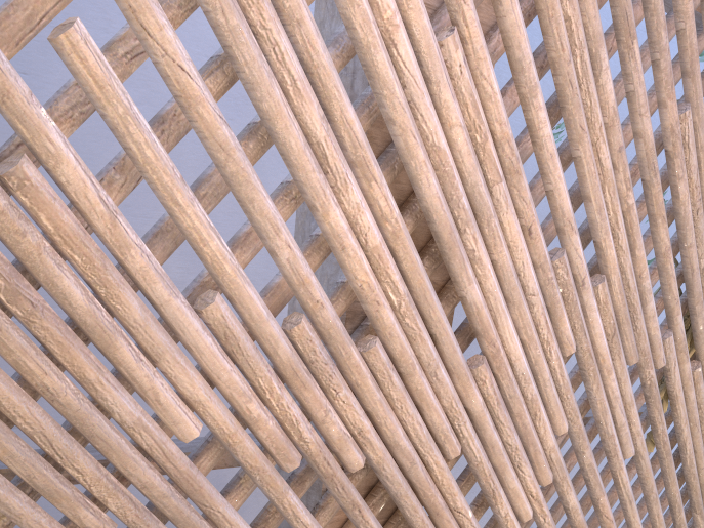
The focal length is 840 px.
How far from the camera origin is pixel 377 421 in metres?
1.25

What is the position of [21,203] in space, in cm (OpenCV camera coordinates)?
(-31, -5, 90)

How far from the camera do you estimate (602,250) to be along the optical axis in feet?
5.18

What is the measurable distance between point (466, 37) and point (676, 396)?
100 cm

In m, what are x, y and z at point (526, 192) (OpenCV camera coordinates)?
(0.26, -0.10, 1.39)

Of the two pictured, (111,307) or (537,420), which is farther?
(537,420)

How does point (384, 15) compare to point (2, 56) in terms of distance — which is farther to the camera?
point (384, 15)

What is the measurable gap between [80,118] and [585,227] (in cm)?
96

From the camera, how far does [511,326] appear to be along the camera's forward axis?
1.42m

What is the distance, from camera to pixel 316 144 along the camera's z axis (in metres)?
1.12

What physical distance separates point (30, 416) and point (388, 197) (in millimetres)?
541

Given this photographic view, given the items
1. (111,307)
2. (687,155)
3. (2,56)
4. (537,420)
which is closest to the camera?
(2,56)

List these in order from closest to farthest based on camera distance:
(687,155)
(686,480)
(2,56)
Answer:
(2,56) → (687,155) → (686,480)

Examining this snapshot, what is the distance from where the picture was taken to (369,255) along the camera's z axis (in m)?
1.20

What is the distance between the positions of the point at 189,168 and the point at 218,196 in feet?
5.49

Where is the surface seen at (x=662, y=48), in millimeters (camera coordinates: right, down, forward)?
(508, -327, 1585)

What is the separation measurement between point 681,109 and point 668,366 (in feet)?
1.61

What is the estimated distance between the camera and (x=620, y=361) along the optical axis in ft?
5.51

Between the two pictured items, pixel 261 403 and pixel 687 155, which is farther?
pixel 687 155

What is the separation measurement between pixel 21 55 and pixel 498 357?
159 cm

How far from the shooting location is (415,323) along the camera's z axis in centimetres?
126

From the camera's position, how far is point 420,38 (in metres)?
1.21

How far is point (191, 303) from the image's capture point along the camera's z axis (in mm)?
1082
